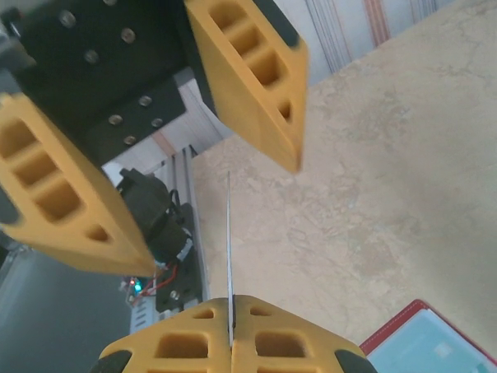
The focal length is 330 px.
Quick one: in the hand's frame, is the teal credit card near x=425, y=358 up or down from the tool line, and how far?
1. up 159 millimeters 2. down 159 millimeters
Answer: 2
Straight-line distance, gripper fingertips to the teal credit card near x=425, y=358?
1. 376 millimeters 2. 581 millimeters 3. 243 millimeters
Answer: 3
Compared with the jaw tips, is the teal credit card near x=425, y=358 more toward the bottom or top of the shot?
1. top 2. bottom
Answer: 2
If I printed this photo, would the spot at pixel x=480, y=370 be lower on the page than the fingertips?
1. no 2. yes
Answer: 2
